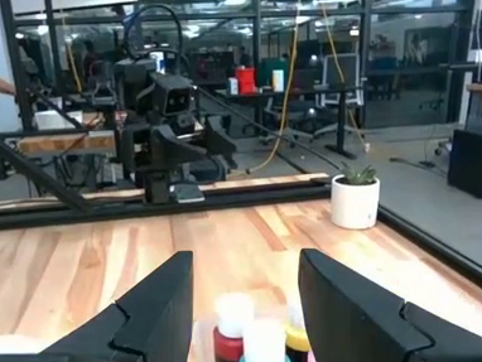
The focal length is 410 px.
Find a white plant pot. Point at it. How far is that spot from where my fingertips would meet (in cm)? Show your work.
Where the fingertips would meet: at (254, 272), depth ≈ 10.9 cm
White plant pot: at (356, 198), depth ≈ 66.1 cm
Ahead = object depth − fingertip depth = 66.1 − 10.9 = 55.2 cm
Right of the fingertips ≈ 21.6 cm
Down from the fingertips ≈ -2.4 cm
Total distance = √(ahead² + right² + down²) = √(55.2² + 21.6² + (-2.4)²) = 59.3 cm
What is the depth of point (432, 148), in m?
4.76
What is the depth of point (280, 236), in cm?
66.2
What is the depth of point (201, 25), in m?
4.57
